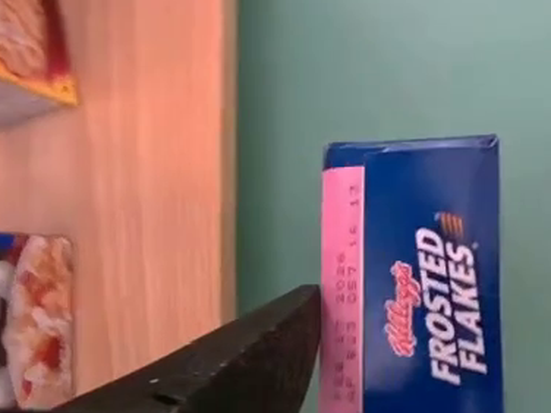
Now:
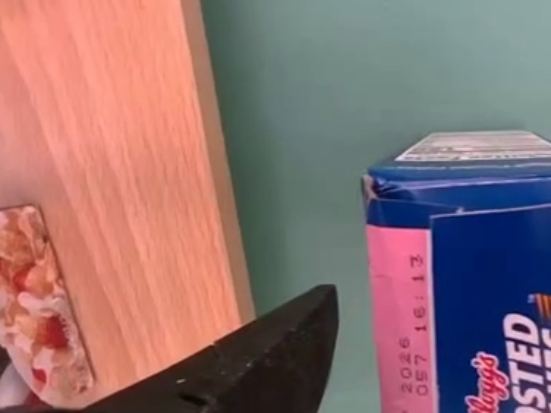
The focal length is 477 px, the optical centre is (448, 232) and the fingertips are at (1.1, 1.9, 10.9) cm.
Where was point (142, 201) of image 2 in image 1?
[161, 236]
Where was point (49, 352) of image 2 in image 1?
[42, 368]
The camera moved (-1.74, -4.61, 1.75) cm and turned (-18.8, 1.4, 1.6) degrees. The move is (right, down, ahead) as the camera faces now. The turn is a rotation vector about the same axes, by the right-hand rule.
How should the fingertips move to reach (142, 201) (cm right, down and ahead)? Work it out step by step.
Match in image 1: (161, 236)
Lens distortion: small
With the camera's turn undone = (161, 236) rotated by (18.8, -1.4, -1.6) degrees = (128, 82)
Disparity in y = 82 - 201 = -119 px
Pixels from centre = 82 - 232 = -150 px
Depth = (focal length * move down - pixels from centre * move ahead) / disparity = (477 * (-4.61) - (-150) * 1.75) / (-119) = (-2198.97 - (-262.5)) / (-119) = -1936.47 / (-119) = 16.3 cm
Right of the camera = (x - centre x) * depth / focal length = (142 - 448) * 16.3 / 477 = -10.5 cm
Down from the camera = (y - centre y) * depth / focal length = (201 - 232) * 16.3 / 477 = -1.1 cm
From the fingertips = (right, down, depth) - fingertips = (-10.5, -1.1, 16.3) - (1.1, 1.9, 10.9) = (-11.6, -3.0, 5.4) cm
Is that point where the fingertips would close? no
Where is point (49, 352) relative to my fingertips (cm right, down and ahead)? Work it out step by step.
Match in image 1: (42, 368)
Lens distortion: small
With the camera's turn undone = (42, 368) rotated by (18.8, -1.4, -1.6) degrees = (41, 220)
Disparity in y = 220 - 352 = -132 px
Pixels from centre = 220 - 232 = -12 px
Depth = (focal length * move down - pixels from centre * move ahead) / disparity = (477 * (-4.61) - (-12) * 1.75) / (-132) = (-2198.97 - (-21)) / (-132) = -2177.97 / (-132) = 16.5 cm
Right of the camera: about -14.0 cm
Down from the camera: about 4.2 cm
From the fingertips = (right, down, depth) - fingertips = (-14.0, 4.2, 16.5) - (1.1, 1.9, 10.9) = (-15.1, 2.3, 5.6) cm
Is that point where the fingertips would close? no
